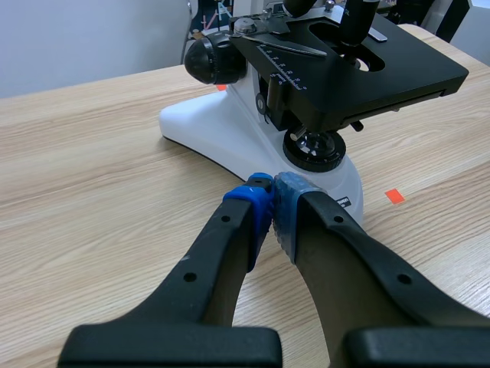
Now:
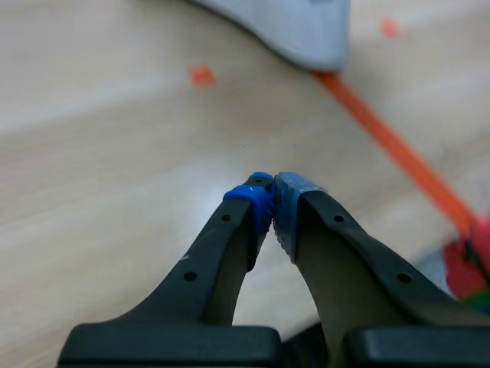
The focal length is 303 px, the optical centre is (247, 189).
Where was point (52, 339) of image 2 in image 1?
out of view
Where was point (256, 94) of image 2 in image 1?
[291, 288]
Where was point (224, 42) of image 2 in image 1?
hidden
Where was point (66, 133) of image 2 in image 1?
hidden
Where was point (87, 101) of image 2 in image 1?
hidden
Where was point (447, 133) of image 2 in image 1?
hidden
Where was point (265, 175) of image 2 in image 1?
on the gripper
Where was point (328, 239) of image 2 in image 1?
on the gripper
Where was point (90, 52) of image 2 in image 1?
[157, 238]
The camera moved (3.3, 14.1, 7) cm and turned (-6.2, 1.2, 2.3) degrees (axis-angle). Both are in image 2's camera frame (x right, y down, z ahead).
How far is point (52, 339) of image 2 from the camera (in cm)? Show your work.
Match in image 1: out of view, so can't triangulate
Estimated depth ≈ 14.3 cm
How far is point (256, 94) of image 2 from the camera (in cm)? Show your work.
Match in image 1: (291, 288)
Lens distortion: small
With the camera's turn undone = (291, 288) rotated by (6.2, -1.2, -2.3) degrees = (287, 251)
Disparity in y = 251 − 94 = 157 px
Pixels from centre = 251 − 189 = 62 px
Depth = (focal length × move down − pixels from centre × move ahead) ÷ disparity = (303 × 14.1 − 62 × 7) ÷ 157 = (4272.3 − 434) ÷ 157 = 3838.3 ÷ 157 = 24.4 cm
